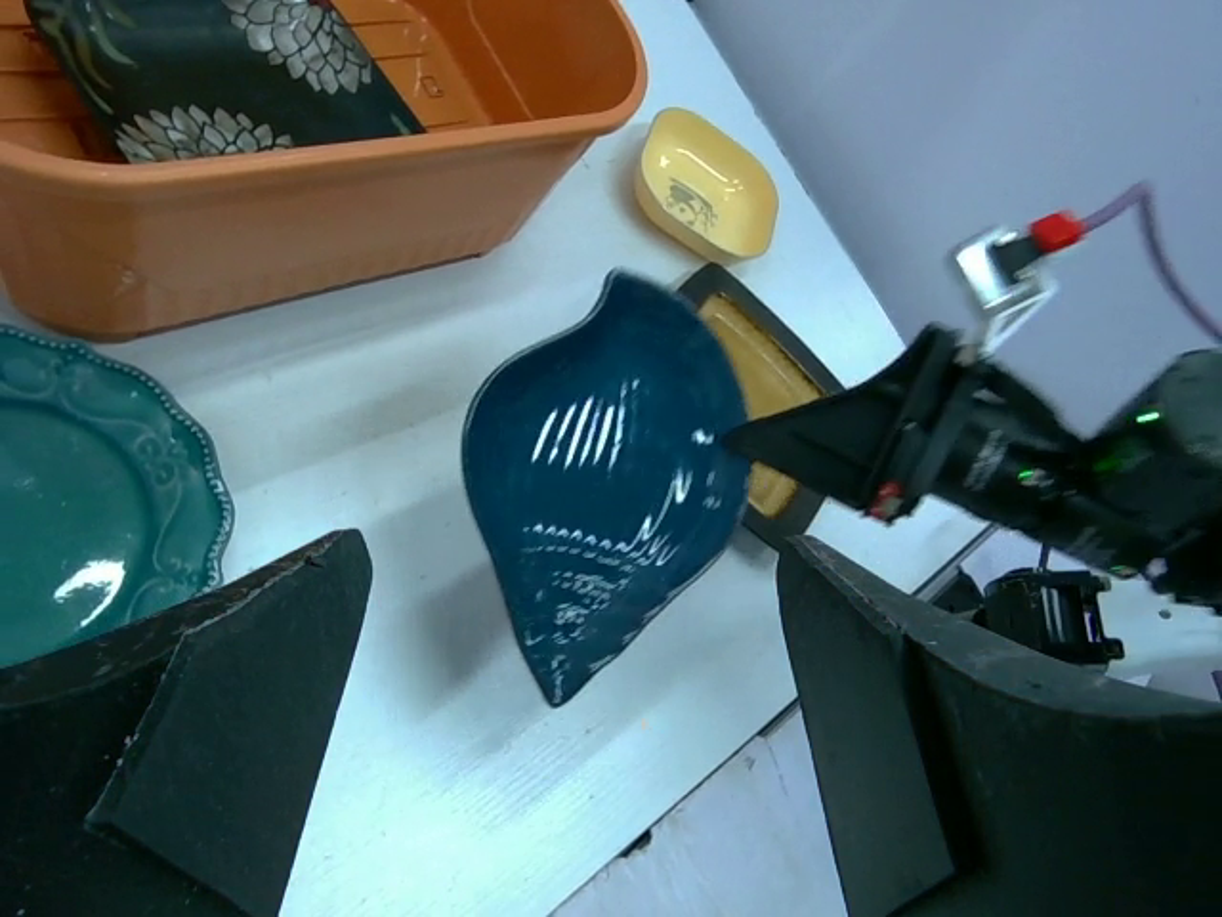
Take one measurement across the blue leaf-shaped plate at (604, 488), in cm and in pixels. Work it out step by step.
Actual size ≈ 13.8 cm
Edges: (499, 371), (690, 582)
Size in the image = √((690 - 499)² + (582 - 371)²) = 285 px
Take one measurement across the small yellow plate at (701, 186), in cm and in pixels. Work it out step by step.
Actual size ≈ 14.2 cm
Edges: (645, 147), (771, 235)
Size in the image = √((771 - 645)² + (235 - 147)²) = 154 px
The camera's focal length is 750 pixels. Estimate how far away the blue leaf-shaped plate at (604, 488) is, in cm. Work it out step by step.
Depth = focal length · actual size / size in the image = 750 · 13.8 / 285 = 36.3 cm
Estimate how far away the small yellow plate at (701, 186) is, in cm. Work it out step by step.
Depth = focal length · actual size / size in the image = 750 · 14.2 / 154 = 69.2 cm
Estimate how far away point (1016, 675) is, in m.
0.077
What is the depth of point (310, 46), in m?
0.504
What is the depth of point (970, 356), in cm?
35.0
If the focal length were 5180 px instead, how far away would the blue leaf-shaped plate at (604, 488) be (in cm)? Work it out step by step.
Depth = focal length · actual size / size in the image = 5180 · 13.8 / 285 = 250.8 cm
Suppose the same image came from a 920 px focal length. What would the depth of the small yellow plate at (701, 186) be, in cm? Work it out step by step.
Depth = focal length · actual size / size in the image = 920 · 14.2 / 154 = 84.8 cm
